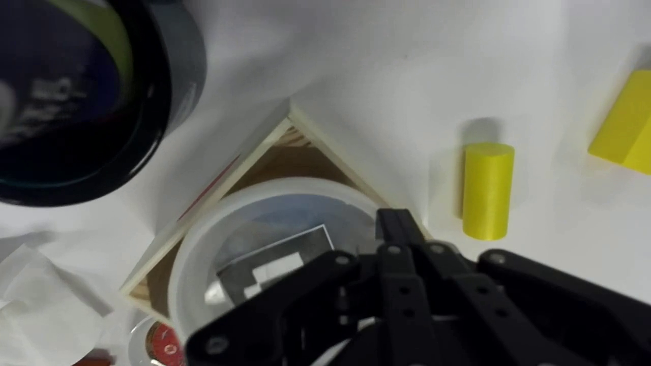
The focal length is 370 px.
Prompt: How far back from the lens is the yellow block at column 627, row 121?
Response: From where the picture was taken, the yellow block at column 627, row 121 is about 0.243 metres away.

Prompt: What is the depth value of the spot at column 614, row 305?
Response: Relative to the camera, the spot at column 614, row 305 sits at a depth of 0.097 metres.

Prompt: How far off is the yellow cylinder at column 488, row 193 from whoever took this picture?
Response: By my estimate, the yellow cylinder at column 488, row 193 is 0.244 metres from the camera.

Prompt: From where this photo was taken, how far away is the spot at column 576, row 61?
Response: Along the camera's viewing axis, the spot at column 576, row 61 is 0.240 metres out.

Prompt: Would the spot at column 587, row 304 be more than 0.04 metres from the camera in this shot? True or false?
Response: true

Prompt: Distance of the spot at column 306, row 44 from the lens?
Response: The estimated depth of the spot at column 306, row 44 from the camera is 0.221 metres.

Prompt: distance from camera to the spot at column 329, row 42?
Response: The spot at column 329, row 42 is at a depth of 0.222 metres.

Prompt: I want to know how far the yellow cylinder at column 488, row 193 is from the yellow block at column 627, row 121.
Response: From the yellow cylinder at column 488, row 193 to the yellow block at column 627, row 121 it is 0.102 metres.

